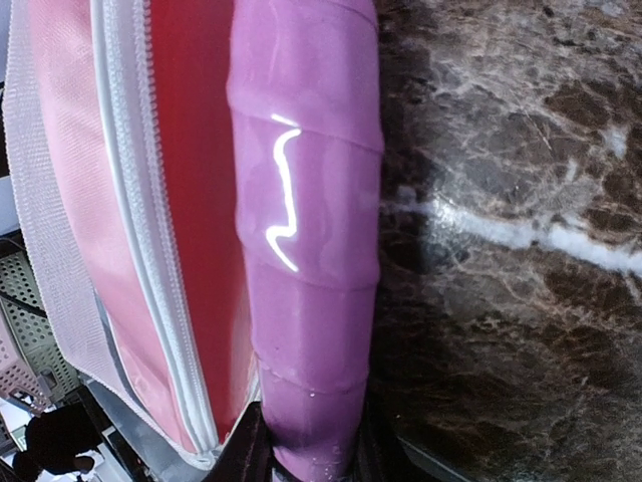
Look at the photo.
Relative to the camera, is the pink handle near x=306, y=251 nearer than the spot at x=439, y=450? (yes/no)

Yes

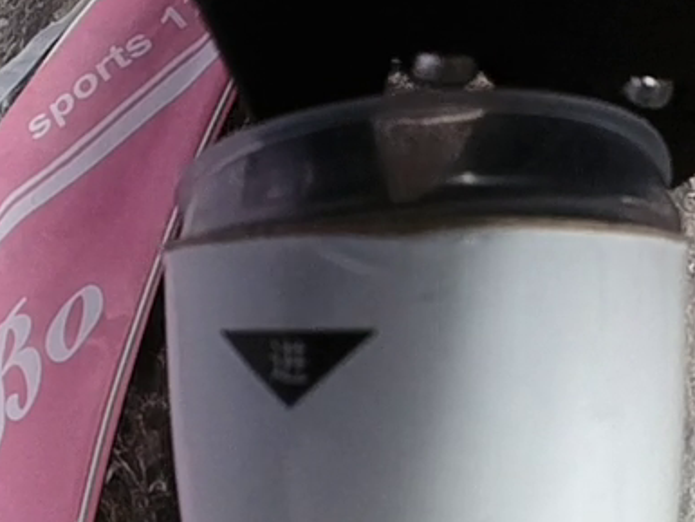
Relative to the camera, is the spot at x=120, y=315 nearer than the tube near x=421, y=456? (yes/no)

No

